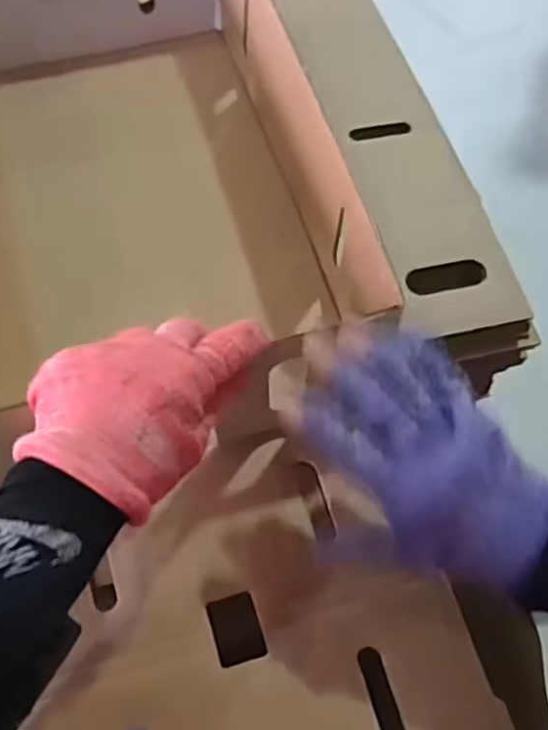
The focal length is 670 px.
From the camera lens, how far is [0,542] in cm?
28.8

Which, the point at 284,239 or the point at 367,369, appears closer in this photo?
the point at 367,369

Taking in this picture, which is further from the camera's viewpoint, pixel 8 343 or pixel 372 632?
pixel 8 343

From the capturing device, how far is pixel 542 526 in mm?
327

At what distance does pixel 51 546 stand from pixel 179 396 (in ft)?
0.29

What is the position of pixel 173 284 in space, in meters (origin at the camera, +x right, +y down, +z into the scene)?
(-0.079, -0.061, 0.530)

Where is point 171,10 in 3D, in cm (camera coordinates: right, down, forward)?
(-9.6, -32.7, 65.5)

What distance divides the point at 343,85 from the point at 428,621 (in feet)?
1.62

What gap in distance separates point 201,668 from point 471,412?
0.716 feet

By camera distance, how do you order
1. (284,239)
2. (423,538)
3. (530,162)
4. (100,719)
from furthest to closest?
(530,162) > (284,239) > (100,719) > (423,538)

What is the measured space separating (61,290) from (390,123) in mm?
334

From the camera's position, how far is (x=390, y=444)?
0.34 metres

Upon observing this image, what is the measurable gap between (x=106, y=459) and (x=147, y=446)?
2.0 cm

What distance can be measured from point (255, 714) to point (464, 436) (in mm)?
204

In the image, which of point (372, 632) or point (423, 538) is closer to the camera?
point (423, 538)

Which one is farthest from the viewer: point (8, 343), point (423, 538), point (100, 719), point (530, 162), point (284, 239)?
point (530, 162)

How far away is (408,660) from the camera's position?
40.1cm

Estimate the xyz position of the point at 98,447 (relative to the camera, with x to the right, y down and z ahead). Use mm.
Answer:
(-82, 39, 307)

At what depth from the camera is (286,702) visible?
15.12 inches

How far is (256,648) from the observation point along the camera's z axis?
0.40 metres

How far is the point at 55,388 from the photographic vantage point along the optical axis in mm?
327

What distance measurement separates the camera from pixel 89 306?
52.1 centimetres

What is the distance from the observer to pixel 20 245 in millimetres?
544
